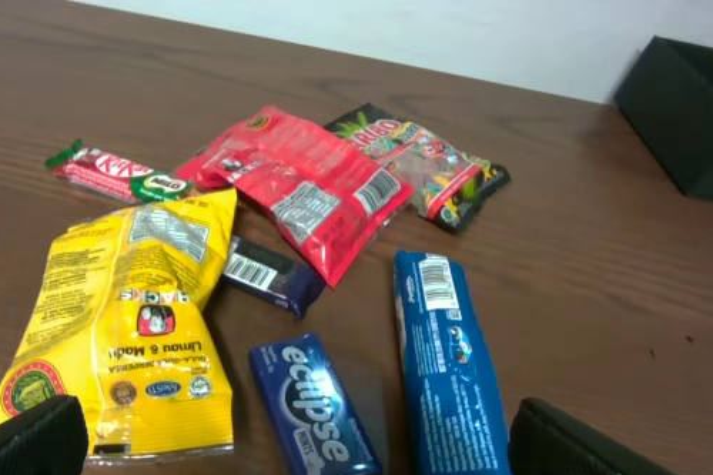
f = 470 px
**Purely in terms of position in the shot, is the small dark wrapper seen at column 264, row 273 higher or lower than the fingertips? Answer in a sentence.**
The small dark wrapper seen at column 264, row 273 is higher in the shot.

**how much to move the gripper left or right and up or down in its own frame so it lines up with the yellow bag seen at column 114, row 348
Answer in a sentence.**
It's 7.8 cm left and 5.3 cm down in the gripper's frame.

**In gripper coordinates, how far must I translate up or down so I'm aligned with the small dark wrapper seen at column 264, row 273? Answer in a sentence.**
Go 5.9 cm down.

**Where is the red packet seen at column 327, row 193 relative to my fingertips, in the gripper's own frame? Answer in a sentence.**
The TCP reaches the red packet seen at column 327, row 193 after a tool-frame translation of 2.2 cm right, 2.7 cm down and 22.9 cm forward.

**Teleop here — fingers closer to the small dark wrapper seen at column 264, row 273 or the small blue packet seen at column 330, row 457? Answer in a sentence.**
Closer one's the small blue packet.

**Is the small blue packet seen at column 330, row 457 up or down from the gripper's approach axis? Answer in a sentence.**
It's down.

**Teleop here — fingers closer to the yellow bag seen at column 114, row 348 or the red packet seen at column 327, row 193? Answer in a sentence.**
Closer one's the yellow bag.

